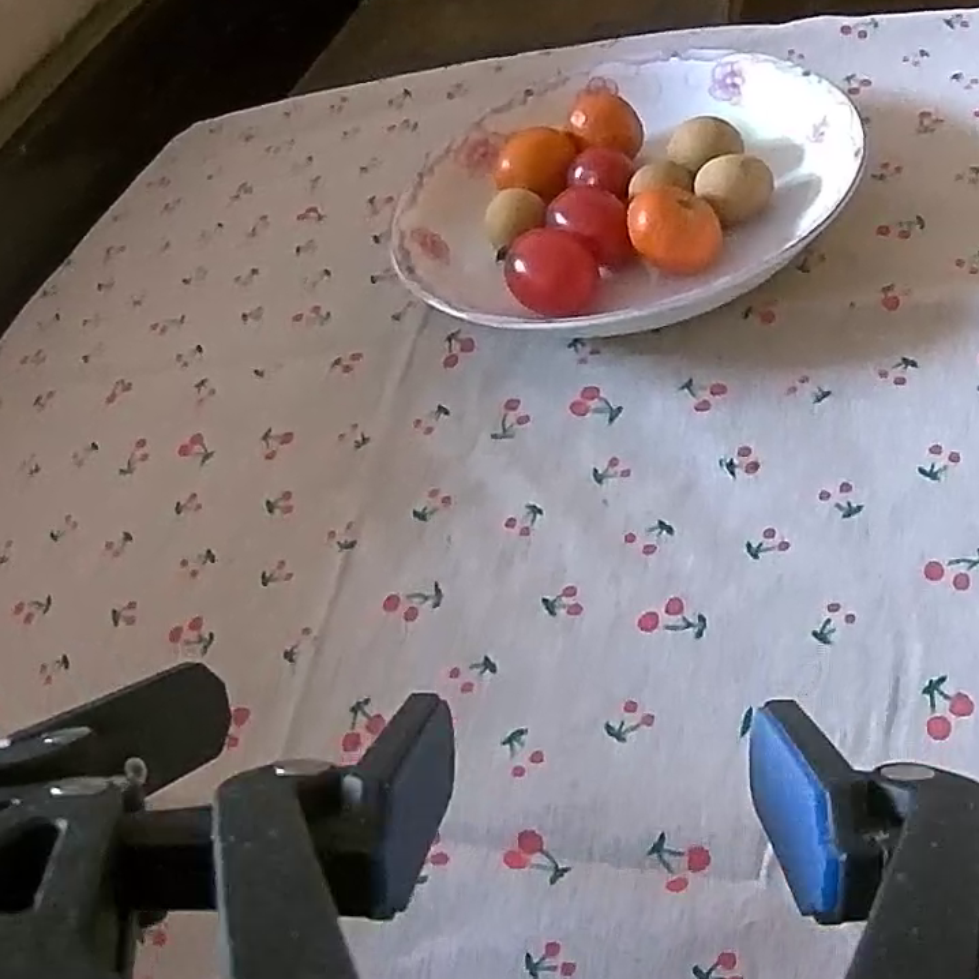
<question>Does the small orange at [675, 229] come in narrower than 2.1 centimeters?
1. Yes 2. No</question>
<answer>2</answer>
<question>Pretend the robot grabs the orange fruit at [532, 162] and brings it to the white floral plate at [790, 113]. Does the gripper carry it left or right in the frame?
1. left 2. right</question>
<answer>2</answer>
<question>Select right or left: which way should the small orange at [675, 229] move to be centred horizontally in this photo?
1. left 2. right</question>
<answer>1</answer>
